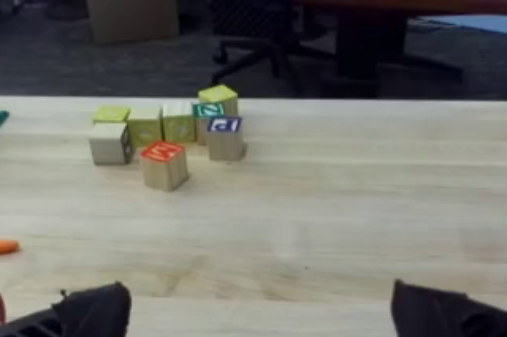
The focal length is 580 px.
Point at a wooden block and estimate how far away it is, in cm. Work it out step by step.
Pixel: (163, 157)
Opposite edges: (164, 143), (164, 190)
Apparent size = 190 - 143 = 47 px
True size ≈ 4.1 cm
Depth = focal length * true size / apparent size = 580 * 4.1 / 47 = 50.6 cm
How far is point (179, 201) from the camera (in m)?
0.497
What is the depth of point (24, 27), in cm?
340.6
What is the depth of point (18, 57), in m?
3.050
